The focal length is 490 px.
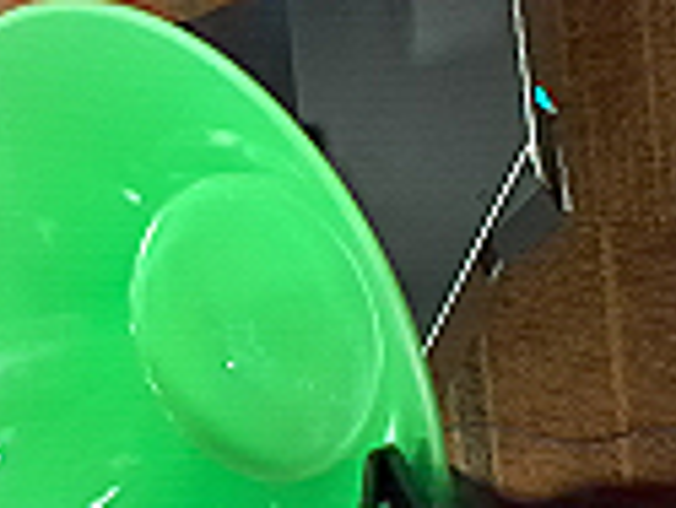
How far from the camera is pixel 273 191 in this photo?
15.7 cm

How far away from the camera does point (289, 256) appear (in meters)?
0.16

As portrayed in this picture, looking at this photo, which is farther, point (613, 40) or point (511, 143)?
point (613, 40)

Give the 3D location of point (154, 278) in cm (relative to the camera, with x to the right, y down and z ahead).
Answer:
(-6.9, 0.9, 18.2)

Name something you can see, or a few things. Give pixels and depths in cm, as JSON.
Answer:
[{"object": "wide lime-green plastic bowl", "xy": [137, 299], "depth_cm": 18.6}]

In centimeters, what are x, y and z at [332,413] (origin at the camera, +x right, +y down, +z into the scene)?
(-0.2, 5.2, 16.0)

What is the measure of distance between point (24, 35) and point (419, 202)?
0.36 metres

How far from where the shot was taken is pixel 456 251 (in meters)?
0.44

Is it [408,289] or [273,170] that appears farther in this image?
[408,289]

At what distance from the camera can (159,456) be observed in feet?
0.59

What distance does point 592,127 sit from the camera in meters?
0.65

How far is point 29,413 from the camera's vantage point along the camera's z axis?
179 mm

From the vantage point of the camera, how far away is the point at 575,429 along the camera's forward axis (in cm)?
71.6

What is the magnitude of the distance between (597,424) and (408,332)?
0.73 metres

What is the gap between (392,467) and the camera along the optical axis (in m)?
0.11

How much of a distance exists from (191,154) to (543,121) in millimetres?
357

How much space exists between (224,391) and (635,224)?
25.30 inches

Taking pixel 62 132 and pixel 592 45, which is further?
pixel 592 45
